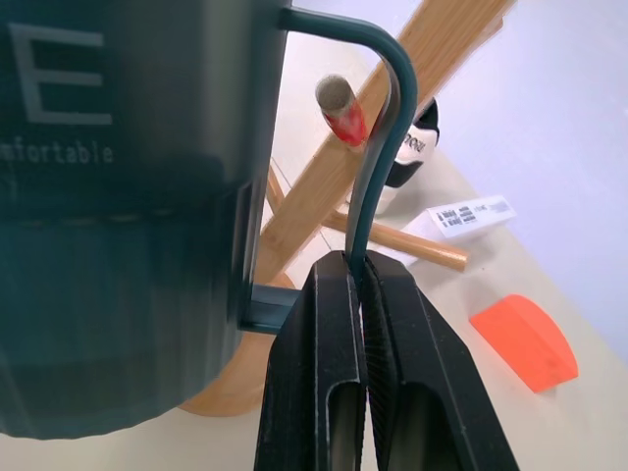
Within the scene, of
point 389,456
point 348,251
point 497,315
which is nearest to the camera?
point 389,456

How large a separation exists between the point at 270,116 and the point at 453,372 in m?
0.057

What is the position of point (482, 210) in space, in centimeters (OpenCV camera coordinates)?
(18.9, -2.7, 42.0)

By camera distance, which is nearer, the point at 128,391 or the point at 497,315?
the point at 128,391

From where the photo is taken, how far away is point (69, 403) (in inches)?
3.08

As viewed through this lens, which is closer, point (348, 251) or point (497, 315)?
point (348, 251)

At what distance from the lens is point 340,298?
7.2 centimetres

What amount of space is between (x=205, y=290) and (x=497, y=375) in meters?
0.382

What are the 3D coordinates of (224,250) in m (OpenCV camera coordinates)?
(-0.017, 0.003, 0.079)

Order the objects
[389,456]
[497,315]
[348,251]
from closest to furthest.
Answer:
1. [389,456]
2. [348,251]
3. [497,315]

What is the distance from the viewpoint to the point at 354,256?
0.089 meters

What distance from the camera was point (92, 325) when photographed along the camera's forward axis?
0.070m

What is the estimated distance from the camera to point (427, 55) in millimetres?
133

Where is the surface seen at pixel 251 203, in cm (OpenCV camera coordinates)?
(-1.2, -0.7, 8.1)

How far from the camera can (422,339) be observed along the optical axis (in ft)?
0.214

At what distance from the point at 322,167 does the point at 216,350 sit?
3.56 inches

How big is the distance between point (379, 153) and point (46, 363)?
3.03 inches

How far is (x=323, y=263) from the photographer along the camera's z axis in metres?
0.084

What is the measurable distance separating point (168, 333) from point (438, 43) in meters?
0.124

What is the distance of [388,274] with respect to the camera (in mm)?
80

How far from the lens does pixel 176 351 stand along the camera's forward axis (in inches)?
3.26

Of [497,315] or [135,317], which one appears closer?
[135,317]

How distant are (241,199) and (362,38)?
0.037 m
